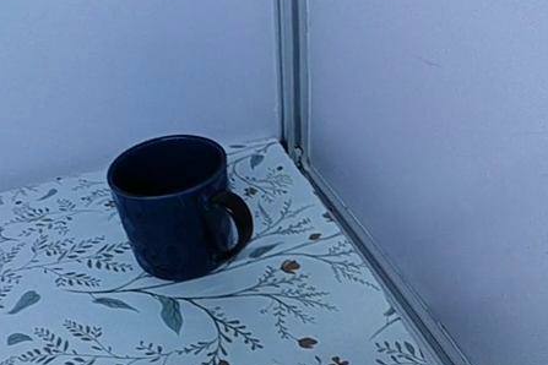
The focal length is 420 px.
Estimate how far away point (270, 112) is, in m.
0.526
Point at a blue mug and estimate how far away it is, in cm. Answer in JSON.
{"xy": [173, 205], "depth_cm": 27.0}
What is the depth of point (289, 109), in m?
0.515
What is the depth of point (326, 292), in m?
0.301
